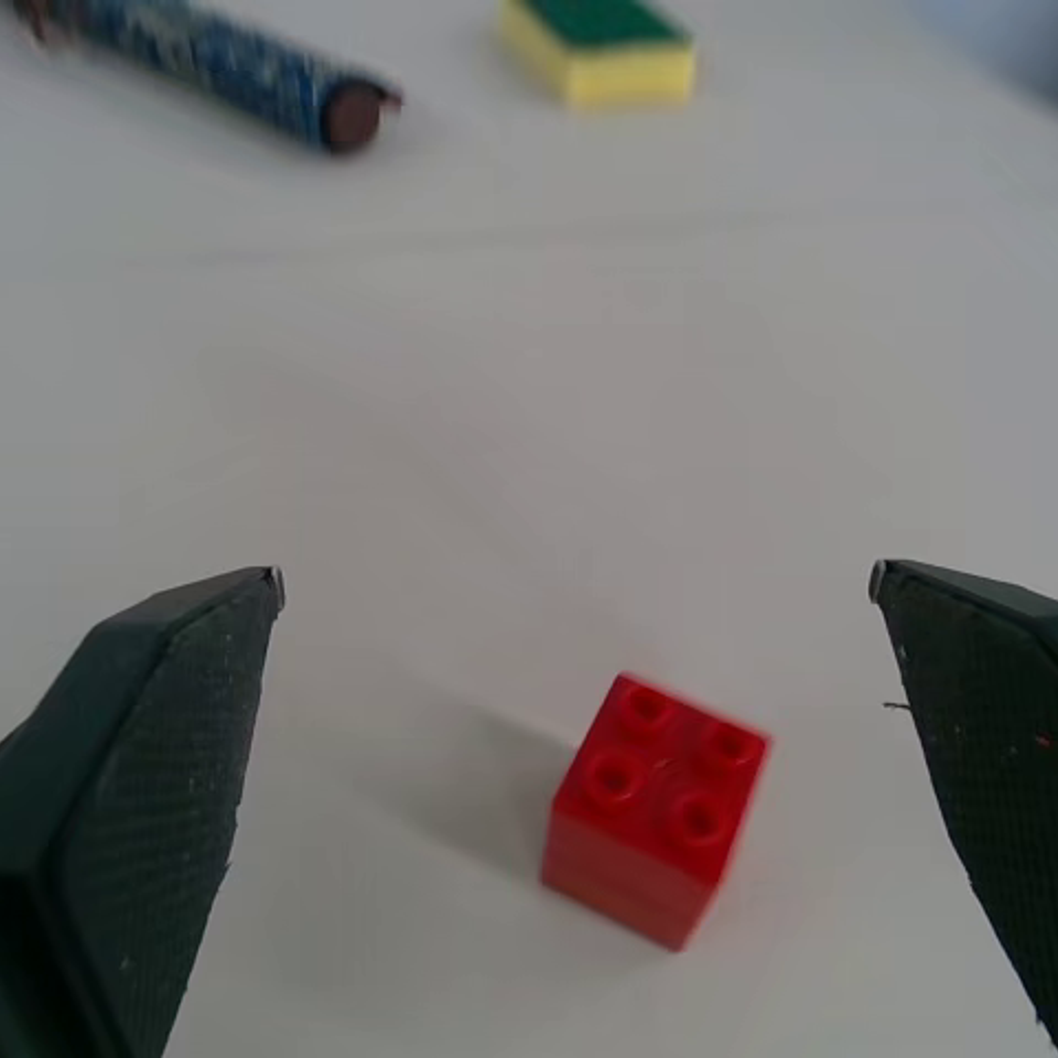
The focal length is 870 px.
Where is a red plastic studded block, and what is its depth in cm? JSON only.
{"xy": [657, 807], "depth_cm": 15.0}
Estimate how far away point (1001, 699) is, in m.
0.078
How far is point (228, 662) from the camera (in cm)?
8.6
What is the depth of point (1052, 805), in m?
0.071
